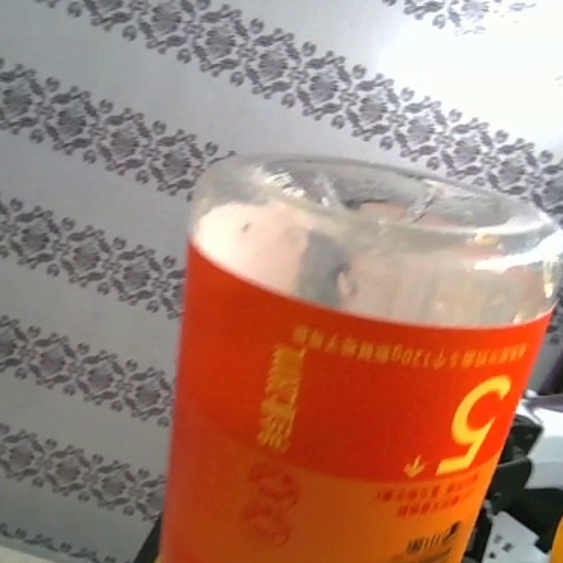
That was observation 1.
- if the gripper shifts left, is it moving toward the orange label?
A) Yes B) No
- B)
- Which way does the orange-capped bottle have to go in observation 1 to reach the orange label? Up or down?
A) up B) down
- B)
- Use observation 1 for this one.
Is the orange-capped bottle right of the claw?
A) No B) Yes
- B)
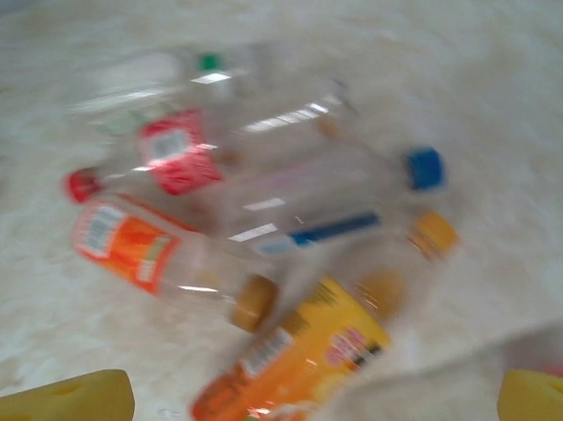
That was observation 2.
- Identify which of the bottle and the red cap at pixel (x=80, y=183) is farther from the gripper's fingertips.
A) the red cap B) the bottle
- A)
